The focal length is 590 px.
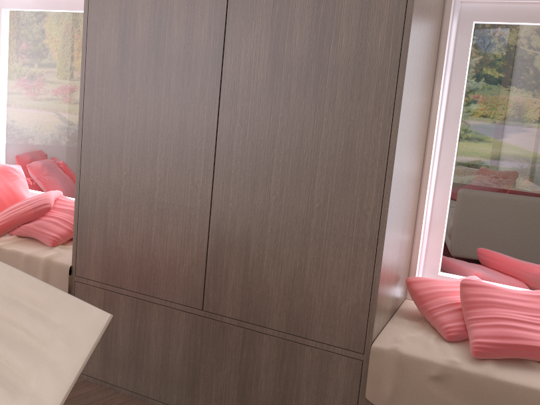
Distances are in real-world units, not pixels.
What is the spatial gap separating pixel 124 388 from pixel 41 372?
43.7 inches

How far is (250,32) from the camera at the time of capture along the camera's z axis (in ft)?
7.21

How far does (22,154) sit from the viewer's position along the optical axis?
372 cm

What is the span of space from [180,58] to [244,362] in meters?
1.24

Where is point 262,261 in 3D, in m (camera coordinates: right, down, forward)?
(-0.03, 0.23, 2.29)

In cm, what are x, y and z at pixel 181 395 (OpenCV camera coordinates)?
(-38, 82, 253)

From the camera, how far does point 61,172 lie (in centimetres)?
360

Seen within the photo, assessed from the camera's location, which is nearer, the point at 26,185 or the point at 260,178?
the point at 260,178

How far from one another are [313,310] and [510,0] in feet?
4.91

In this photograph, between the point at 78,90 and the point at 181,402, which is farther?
the point at 78,90

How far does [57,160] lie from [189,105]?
63.4 inches

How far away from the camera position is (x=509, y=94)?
252 centimetres

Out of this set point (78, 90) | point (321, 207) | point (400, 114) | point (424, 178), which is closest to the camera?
point (400, 114)

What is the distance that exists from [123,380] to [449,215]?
1641mm

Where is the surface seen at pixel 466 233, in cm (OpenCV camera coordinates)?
(88, 14, 267)

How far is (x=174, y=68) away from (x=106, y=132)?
0.44 m

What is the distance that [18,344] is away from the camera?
1.74 meters

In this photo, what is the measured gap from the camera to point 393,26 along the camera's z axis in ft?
6.50

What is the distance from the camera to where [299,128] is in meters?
2.16

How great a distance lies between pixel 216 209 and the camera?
2.35 meters

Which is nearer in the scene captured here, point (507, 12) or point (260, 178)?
point (260, 178)

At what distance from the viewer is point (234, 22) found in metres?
2.22

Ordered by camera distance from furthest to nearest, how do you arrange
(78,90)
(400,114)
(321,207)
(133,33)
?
(78,90), (133,33), (321,207), (400,114)
